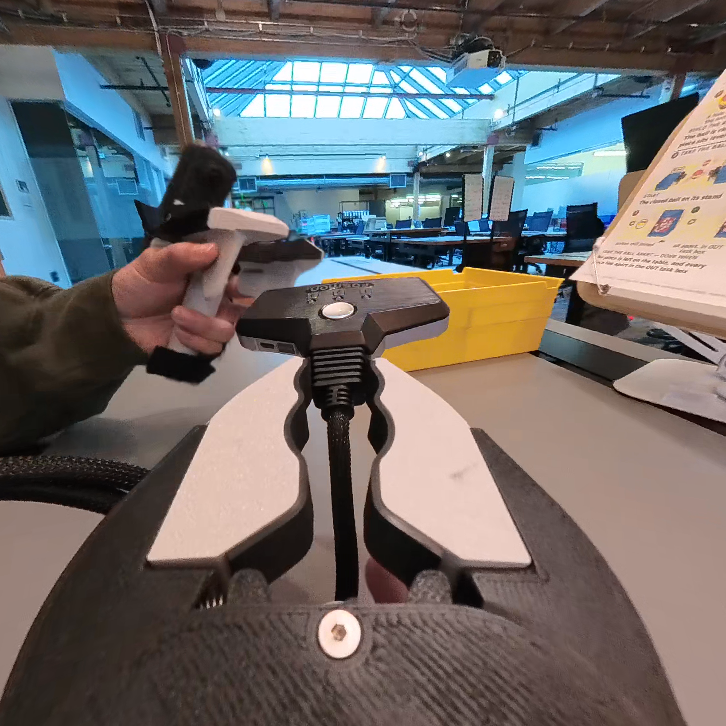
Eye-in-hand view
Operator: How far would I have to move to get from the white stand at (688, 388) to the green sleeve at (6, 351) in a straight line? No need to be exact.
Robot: Roughly 65 cm in a straight line.
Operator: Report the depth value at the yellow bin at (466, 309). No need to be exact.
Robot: Its depth is about 46 cm.
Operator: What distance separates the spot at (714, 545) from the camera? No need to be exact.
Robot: Roughly 21 cm from the viewpoint.
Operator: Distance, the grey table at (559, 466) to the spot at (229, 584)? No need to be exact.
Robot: roughly 29 cm
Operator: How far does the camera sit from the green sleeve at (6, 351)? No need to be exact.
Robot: Somewhere near 26 cm.
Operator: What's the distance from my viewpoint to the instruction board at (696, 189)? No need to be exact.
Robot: It's about 37 cm away.
